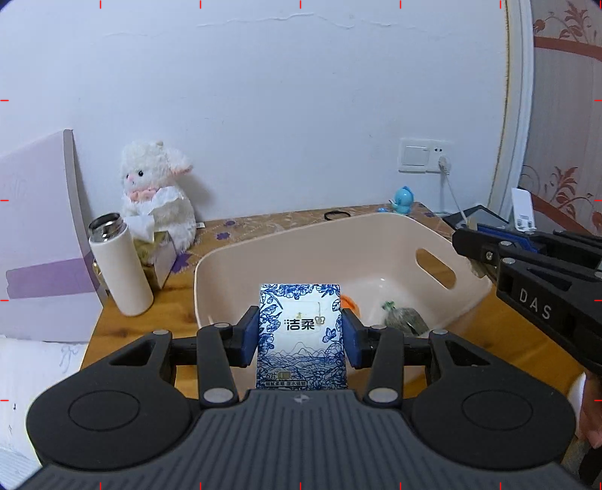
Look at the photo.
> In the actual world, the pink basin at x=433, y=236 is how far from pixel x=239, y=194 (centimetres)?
43.3
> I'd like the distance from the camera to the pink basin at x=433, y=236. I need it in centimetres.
34.2
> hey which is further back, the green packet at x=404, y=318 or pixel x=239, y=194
pixel x=239, y=194
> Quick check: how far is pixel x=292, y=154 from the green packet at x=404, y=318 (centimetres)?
42.1
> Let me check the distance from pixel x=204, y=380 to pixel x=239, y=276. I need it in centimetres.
27.9
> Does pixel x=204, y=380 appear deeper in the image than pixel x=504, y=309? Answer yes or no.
no
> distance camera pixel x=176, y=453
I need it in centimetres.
3.8
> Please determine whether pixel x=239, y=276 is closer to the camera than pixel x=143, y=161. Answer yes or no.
yes
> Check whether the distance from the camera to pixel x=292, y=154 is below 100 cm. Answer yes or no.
yes
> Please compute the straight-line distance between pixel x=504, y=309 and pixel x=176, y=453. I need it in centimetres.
48.8
